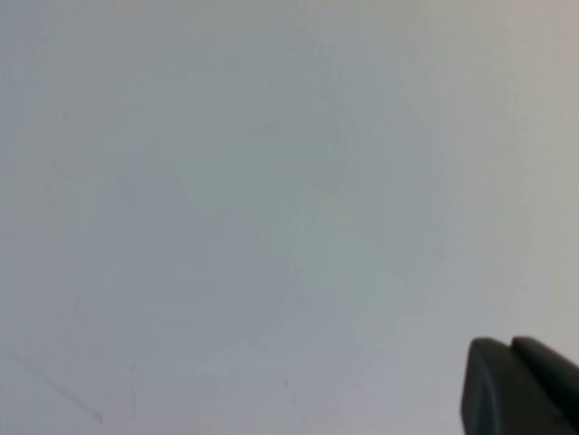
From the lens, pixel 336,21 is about 515 mm away.
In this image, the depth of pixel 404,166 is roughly 523 mm.
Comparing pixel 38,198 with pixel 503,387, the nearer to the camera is pixel 503,387.
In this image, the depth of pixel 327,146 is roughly 524 mm.
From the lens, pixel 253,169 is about 526 mm away.
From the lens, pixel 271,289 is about 536 mm away.
